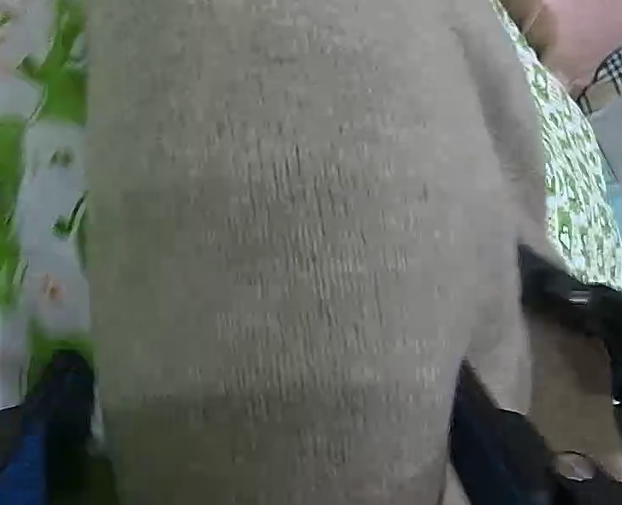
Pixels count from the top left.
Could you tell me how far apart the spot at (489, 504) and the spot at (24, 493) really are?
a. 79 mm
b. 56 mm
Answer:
a
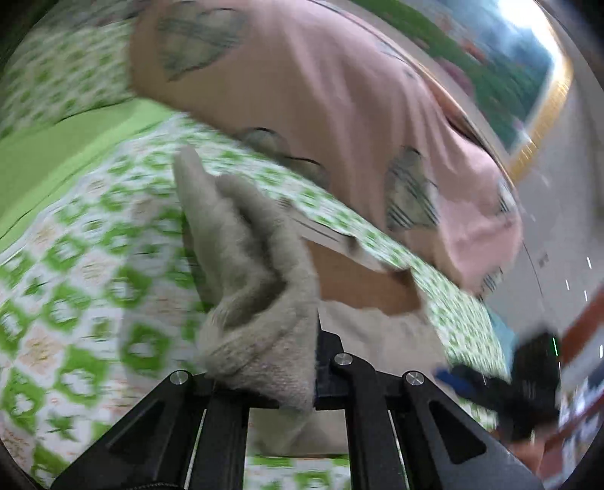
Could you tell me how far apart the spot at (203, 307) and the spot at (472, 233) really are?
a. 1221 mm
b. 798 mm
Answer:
b
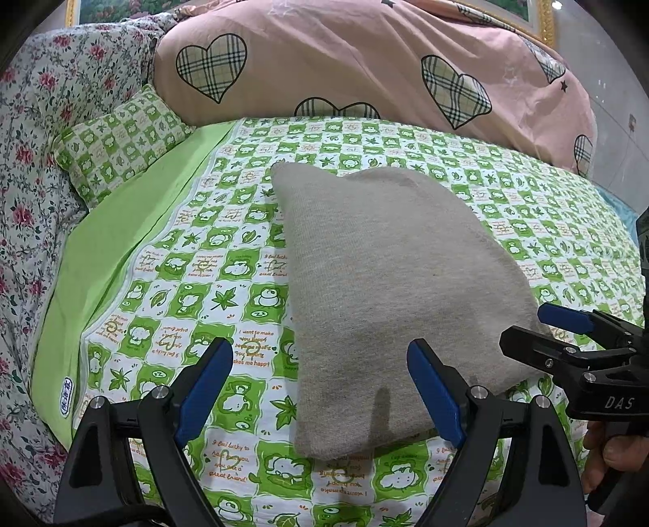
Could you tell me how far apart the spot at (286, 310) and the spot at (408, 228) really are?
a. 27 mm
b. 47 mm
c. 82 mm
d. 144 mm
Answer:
d
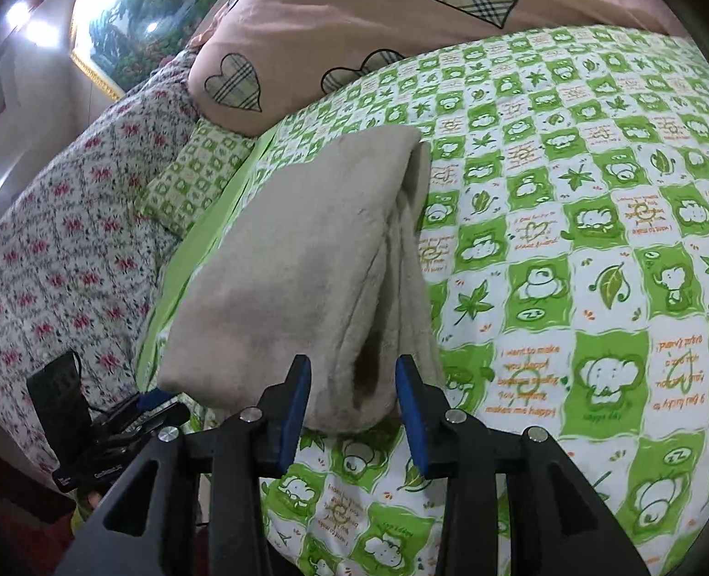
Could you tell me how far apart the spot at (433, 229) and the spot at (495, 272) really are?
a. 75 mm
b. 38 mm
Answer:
a
